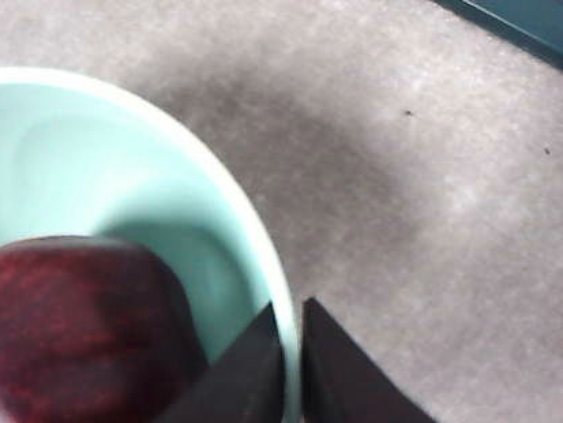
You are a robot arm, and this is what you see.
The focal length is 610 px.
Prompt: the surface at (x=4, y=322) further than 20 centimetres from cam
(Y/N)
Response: N

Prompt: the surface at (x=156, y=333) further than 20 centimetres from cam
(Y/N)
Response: N

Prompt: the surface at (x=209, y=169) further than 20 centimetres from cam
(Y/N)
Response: N

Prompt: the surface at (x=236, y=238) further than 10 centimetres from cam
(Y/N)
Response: Y

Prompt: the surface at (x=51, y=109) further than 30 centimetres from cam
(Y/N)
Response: N

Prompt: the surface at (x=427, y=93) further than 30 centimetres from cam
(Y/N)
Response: N

